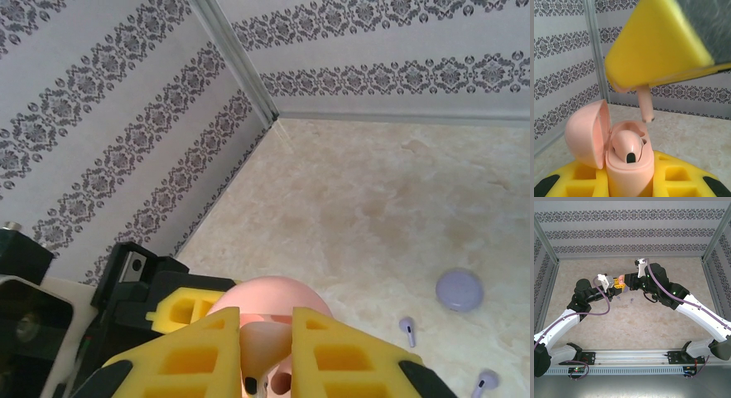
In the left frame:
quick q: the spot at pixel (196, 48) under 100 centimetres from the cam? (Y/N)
Y.
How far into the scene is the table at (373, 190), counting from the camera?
Approx. 56.2 centimetres.
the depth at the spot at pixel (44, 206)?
Approx. 56.6 centimetres.
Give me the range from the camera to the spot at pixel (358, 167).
Approx. 61.2 centimetres.
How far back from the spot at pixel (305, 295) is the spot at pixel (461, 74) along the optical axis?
Approx. 41.1 centimetres.
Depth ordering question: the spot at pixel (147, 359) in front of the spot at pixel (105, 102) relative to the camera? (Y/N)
Y.
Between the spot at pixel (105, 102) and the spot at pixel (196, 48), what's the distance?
Approx. 23.8 centimetres.
